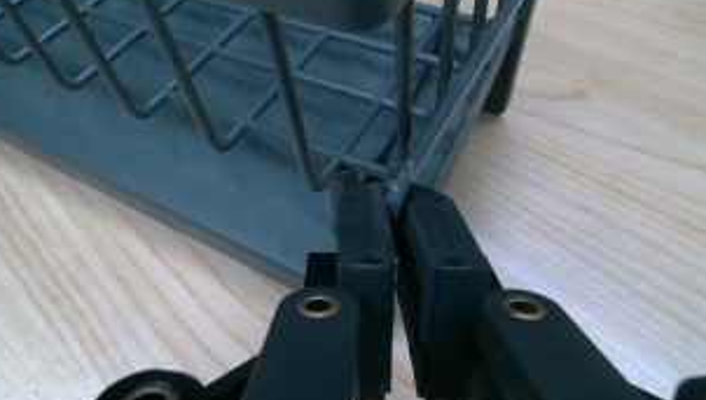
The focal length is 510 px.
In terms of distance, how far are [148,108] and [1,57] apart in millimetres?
71

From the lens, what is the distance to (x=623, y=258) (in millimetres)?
149

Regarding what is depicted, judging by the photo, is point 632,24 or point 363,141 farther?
point 632,24

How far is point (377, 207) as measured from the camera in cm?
9.5

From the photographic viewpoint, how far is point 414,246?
0.085 m

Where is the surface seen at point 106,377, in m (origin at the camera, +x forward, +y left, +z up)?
(0.146, 0.072, -0.052)

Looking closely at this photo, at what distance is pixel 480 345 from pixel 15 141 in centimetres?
18.2

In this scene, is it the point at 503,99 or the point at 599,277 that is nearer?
the point at 599,277

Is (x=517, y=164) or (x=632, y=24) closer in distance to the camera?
(x=517, y=164)

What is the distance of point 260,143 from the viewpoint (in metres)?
0.157

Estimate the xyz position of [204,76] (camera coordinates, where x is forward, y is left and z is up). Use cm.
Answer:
(17.6, 5.1, 4.3)

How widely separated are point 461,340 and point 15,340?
147 mm

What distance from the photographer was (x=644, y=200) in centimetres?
15.9

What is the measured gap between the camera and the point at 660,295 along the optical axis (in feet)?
0.466

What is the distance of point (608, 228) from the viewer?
0.509 ft

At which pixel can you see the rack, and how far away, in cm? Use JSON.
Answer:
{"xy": [206, 59], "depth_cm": 17.4}

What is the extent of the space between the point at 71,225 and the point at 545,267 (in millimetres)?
159

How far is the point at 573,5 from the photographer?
21.1 centimetres
